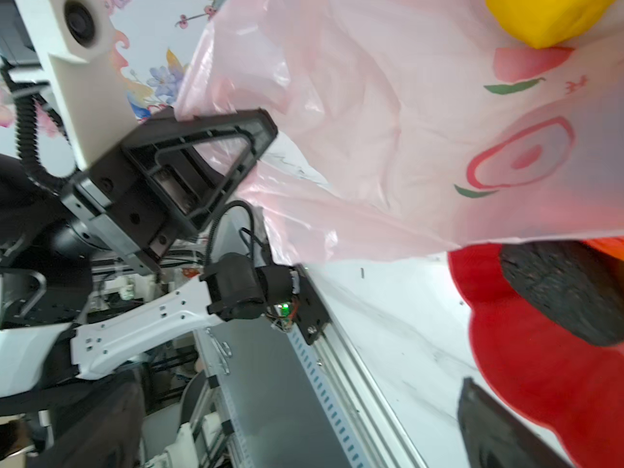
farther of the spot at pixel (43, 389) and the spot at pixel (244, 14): spot at pixel (43, 389)
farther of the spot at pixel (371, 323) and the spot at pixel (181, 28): spot at pixel (181, 28)
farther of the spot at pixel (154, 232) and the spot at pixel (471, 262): spot at pixel (471, 262)
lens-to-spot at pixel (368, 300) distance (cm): 43.0
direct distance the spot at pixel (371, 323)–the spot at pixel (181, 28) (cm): 51.7
